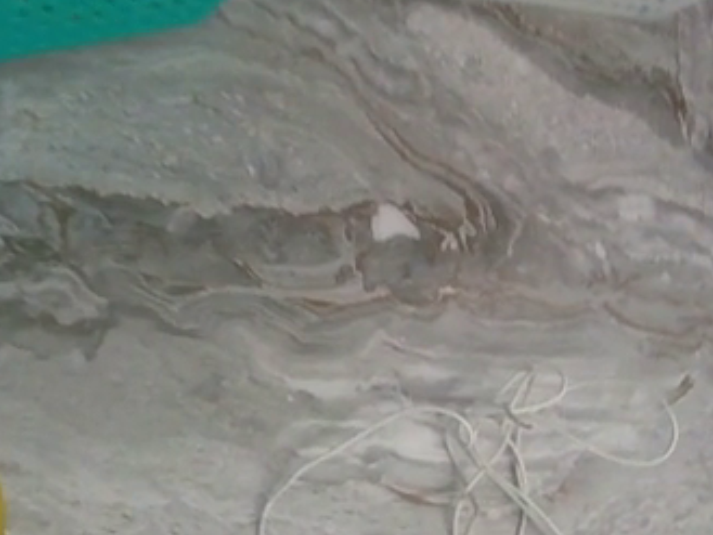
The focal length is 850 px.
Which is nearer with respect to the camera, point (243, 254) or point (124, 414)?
point (124, 414)

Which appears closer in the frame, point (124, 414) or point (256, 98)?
point (124, 414)

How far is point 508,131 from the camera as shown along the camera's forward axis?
0.41m

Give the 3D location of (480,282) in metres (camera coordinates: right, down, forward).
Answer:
(0.054, 0.006, 0.370)

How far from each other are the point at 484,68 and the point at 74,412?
25.1cm

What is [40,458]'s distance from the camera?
28.9 cm

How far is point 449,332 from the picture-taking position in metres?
0.36

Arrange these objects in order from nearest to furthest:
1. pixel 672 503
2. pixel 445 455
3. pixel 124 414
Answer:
pixel 124 414 → pixel 445 455 → pixel 672 503

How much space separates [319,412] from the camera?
325mm

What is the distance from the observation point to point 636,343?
38.3 centimetres

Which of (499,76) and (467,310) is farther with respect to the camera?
(499,76)

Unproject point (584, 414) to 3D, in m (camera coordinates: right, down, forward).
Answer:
(0.095, 0.061, 0.361)

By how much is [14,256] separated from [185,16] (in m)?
0.12

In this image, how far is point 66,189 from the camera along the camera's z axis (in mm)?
327

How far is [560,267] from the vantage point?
387mm

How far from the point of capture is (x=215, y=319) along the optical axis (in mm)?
326

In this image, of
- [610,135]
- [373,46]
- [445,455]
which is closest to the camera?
[445,455]

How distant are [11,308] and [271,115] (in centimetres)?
13.3

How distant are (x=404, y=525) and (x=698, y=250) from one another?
0.684 ft

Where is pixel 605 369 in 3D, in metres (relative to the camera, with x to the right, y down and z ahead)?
(0.109, 0.044, 0.373)

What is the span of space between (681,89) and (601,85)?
0.06 m

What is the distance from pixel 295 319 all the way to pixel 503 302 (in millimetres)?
94

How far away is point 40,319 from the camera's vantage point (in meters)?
0.31
